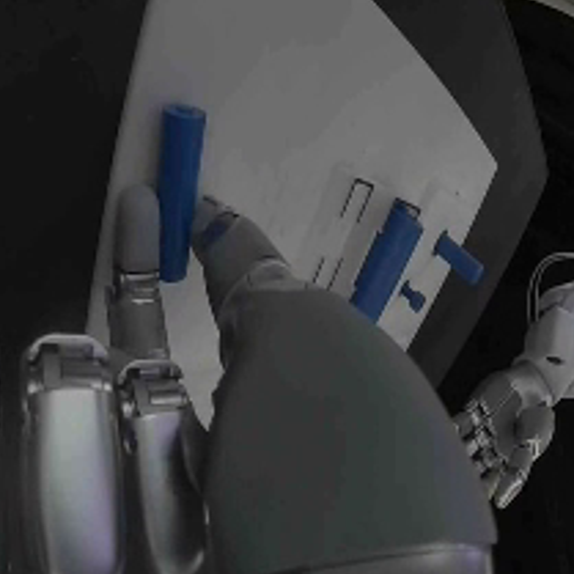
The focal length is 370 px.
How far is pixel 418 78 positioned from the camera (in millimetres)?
210

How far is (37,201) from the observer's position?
0.330 feet

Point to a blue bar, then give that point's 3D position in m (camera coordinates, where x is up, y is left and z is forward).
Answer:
(182, 157), at (0.035, 0.033, 0.116)

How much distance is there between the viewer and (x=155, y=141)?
0.384 feet

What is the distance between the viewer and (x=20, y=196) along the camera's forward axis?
96mm

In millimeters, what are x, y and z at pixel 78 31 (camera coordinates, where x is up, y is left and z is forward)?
(62, 58, 87)

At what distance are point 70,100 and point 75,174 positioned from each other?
0.02 meters

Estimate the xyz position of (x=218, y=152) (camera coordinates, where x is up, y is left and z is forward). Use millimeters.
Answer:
(42, 25, 137)

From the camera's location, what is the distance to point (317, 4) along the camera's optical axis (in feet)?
0.45

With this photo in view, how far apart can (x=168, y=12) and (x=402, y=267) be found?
17.2 cm

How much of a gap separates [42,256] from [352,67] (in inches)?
5.93

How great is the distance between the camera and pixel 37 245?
0.350 feet

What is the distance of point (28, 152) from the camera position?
0.302 ft

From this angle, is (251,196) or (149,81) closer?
(149,81)

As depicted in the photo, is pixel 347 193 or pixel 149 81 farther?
pixel 347 193

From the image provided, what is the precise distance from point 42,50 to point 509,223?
635mm

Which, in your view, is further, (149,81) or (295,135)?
(295,135)

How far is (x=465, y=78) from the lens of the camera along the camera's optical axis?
25.4 centimetres
